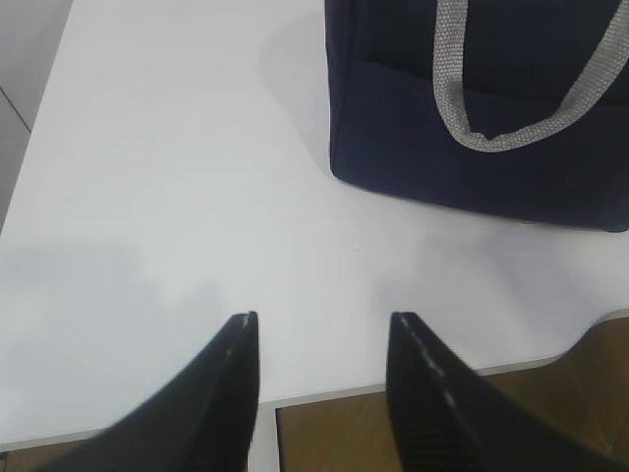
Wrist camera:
Q1. Estimate the distance between the camera and the point at [289, 147]. Measure in millimetres. Use a full sentence.
A1. The photo places the point at [289, 147] at a depth of 327 mm.

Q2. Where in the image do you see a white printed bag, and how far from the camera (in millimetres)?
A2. I don't see the white printed bag anywhere in the frame.

Q3. Locate the bag with one point.
A3. [491, 109]

Q4. Find the depth of the point at [335, 64]. Measure in millimetres. Use a full sentence.
A4. The distance between the lens and the point at [335, 64] is 248 mm.

